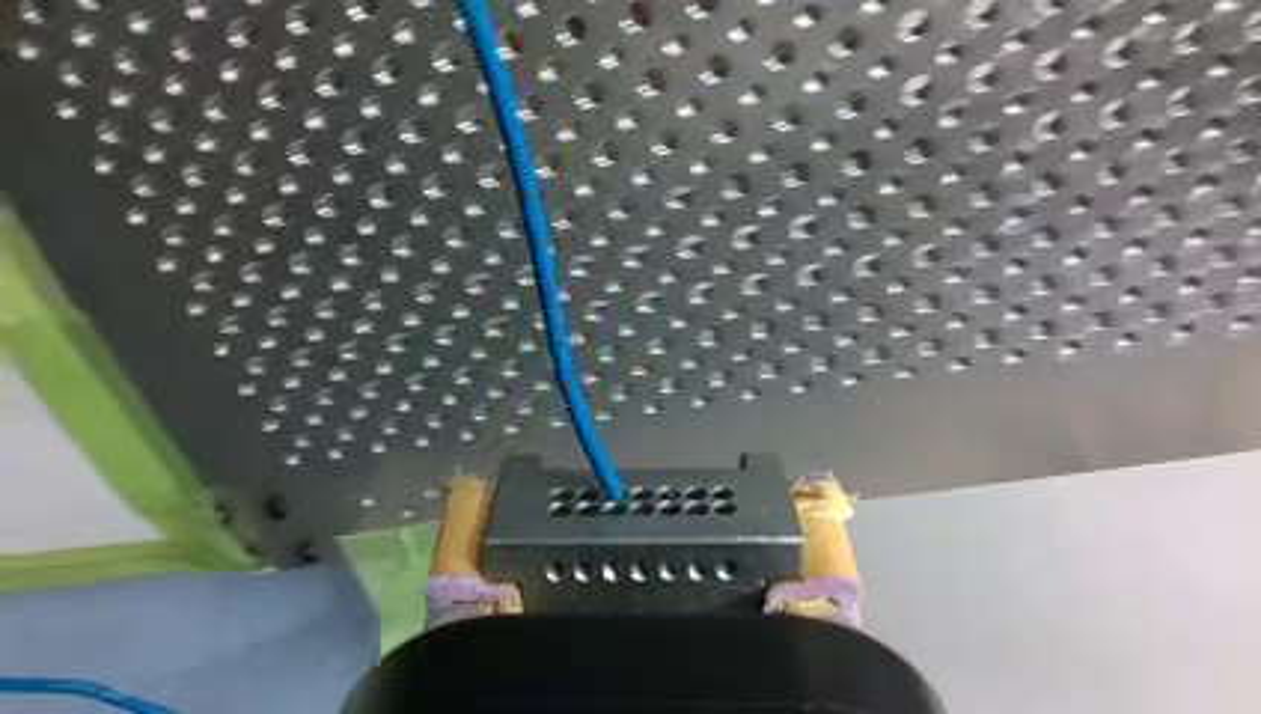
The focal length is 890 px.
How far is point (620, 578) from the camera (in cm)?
9.8
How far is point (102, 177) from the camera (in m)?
0.308
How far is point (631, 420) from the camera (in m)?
0.367
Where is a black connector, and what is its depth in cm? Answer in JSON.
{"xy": [640, 542], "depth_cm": 9.6}
